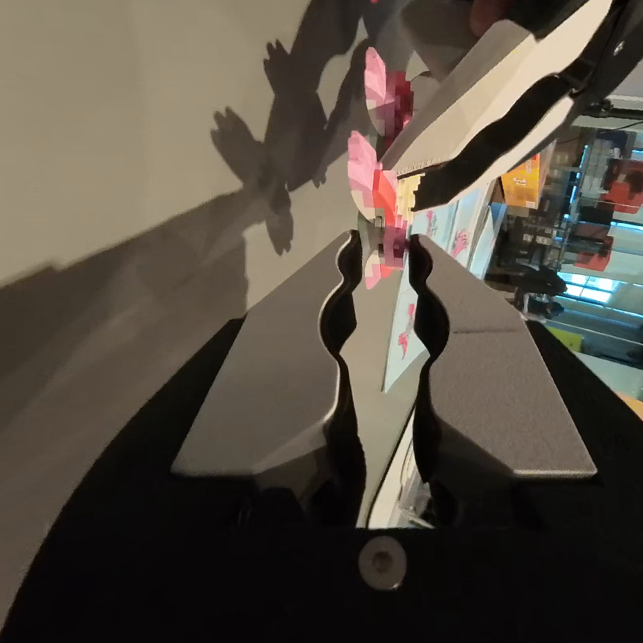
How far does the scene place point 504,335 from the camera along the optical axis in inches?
3.37

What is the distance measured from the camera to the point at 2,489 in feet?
0.431

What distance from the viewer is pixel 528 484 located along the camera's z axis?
6.2cm

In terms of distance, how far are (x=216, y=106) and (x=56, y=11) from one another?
0.050m

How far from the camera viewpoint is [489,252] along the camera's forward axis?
690 millimetres

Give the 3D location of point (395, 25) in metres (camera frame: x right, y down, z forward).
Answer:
(0.044, -0.174, 0.220)

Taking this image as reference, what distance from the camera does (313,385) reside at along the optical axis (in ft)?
0.270

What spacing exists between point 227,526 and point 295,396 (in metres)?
0.023

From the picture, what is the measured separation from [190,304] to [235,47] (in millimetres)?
93

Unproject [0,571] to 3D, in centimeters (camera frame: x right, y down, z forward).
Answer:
(-8.6, 6.7, 14.0)

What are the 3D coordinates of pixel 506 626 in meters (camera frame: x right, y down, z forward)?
(0.021, 0.033, 0.046)

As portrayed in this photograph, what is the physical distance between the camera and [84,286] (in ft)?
0.423

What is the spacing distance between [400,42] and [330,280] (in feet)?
0.679

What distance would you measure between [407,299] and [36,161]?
30.7cm

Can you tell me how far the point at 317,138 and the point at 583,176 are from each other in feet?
12.847

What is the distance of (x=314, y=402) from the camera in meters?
0.079

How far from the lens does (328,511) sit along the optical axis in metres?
0.238

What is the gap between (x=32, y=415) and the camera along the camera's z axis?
0.131 metres
